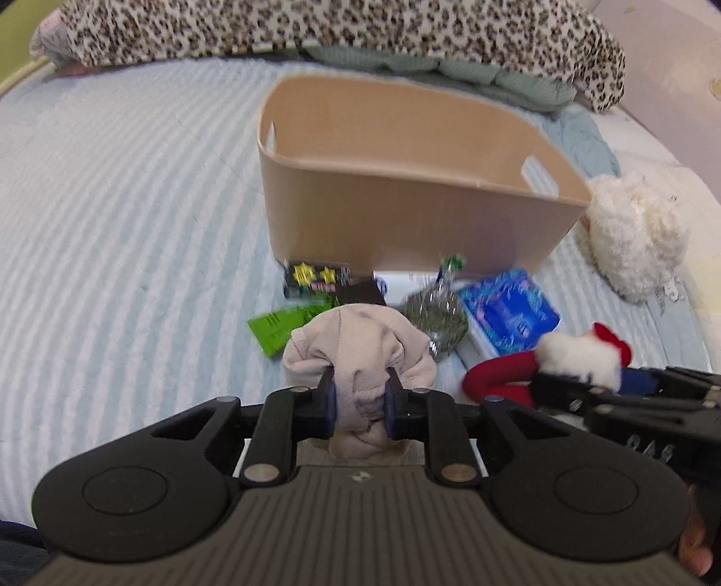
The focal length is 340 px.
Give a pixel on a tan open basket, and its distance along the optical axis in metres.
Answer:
(405,180), 0.201 metres

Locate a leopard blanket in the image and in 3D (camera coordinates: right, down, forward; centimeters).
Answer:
[315,27], at (-9.4, -53.2, 51.3)

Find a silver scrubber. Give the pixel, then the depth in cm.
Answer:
(435, 318), 24.4 cm

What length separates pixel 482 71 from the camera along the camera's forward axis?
2.090ft

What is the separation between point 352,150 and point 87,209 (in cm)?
32.3

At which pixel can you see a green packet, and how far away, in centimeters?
[280, 326], 24.4 centimeters

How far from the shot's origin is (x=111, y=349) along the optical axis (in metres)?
0.206

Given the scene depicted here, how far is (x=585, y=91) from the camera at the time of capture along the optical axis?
635mm

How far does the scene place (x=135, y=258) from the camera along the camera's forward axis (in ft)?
0.838

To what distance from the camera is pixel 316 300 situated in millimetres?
266

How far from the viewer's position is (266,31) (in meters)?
0.507

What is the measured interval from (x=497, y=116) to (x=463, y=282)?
228 mm

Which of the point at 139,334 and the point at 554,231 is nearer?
the point at 139,334

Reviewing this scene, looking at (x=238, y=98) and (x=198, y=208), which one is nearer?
(x=198, y=208)

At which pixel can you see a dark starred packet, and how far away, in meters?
(315, 275), 0.261 meters

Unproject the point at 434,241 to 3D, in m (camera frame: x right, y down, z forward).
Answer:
(0.056, -0.040, 0.256)

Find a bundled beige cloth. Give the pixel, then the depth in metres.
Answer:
(360, 352), 0.131 metres

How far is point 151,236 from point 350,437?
26.6 cm

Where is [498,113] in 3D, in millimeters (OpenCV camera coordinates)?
(171, -224, 353)

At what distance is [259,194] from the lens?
0.329 m

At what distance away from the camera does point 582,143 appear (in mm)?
610

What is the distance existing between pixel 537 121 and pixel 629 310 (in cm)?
53.9

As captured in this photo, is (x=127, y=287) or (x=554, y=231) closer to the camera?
(x=127, y=287)
